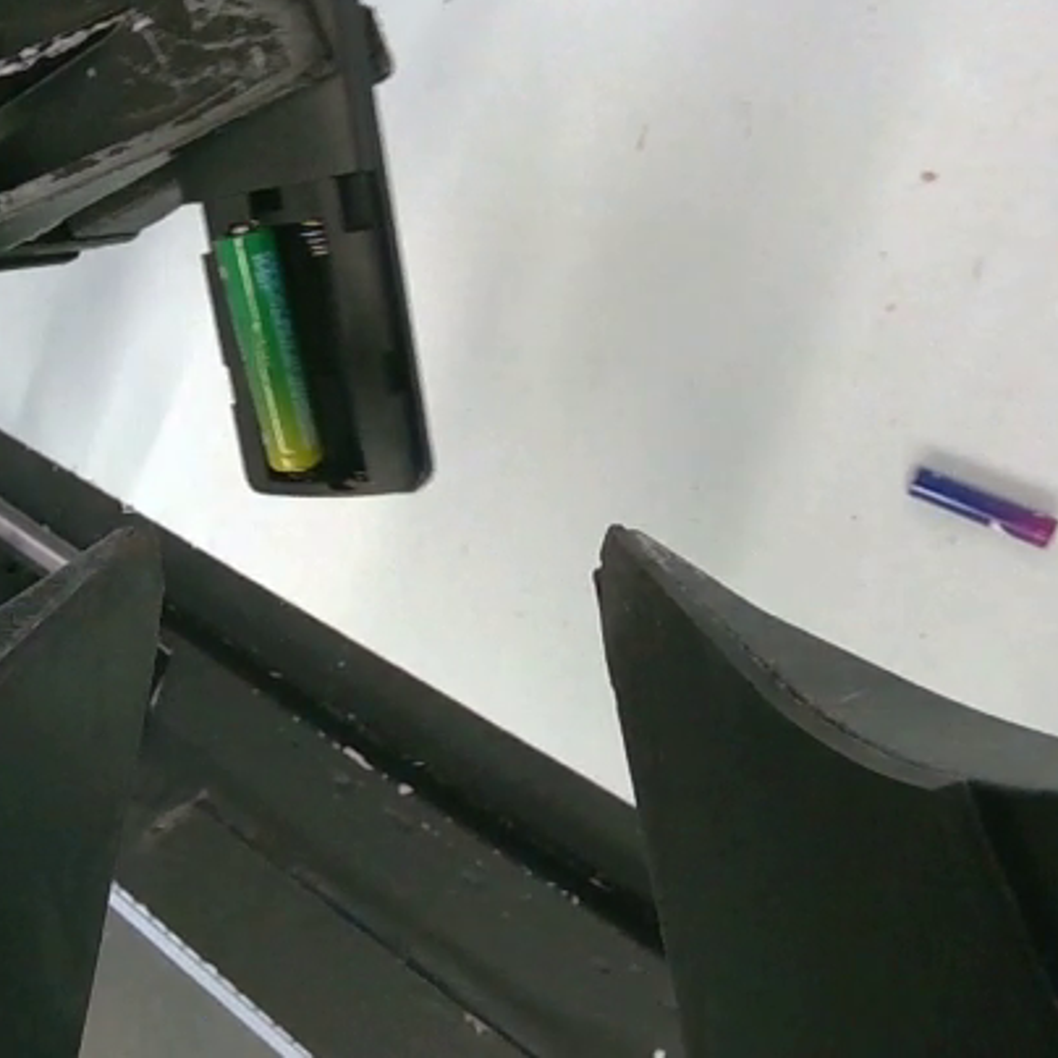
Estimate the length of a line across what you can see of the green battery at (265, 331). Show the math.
Actual span ~ 4.3 cm
Opposite edges: (242, 235), (301, 473)
Apparent span = sqrt((301 - 242)**2 + (473 - 235)**2) = 245 px
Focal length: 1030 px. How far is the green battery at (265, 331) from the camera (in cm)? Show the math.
Depth = focal length * actual span / apparent span = 1030 * 4.3 / 245 = 18.1 cm
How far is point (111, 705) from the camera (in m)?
0.12
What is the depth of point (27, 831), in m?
0.10
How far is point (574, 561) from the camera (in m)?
0.40
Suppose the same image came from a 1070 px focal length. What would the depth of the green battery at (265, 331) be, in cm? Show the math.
Depth = focal length * actual span / apparent span = 1070 * 4.3 / 245 = 18.8 cm
